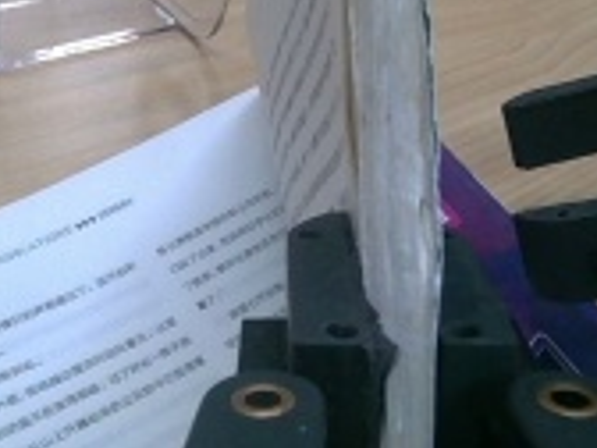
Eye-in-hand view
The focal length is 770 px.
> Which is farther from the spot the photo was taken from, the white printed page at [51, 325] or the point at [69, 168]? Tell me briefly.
The point at [69, 168] is deeper.
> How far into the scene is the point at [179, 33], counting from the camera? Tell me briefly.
The camera is 313 millimetres from the point at [179, 33].
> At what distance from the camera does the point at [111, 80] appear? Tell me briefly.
Approximately 282 millimetres.
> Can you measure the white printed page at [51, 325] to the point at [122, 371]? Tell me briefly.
Somewhere around 23 millimetres.
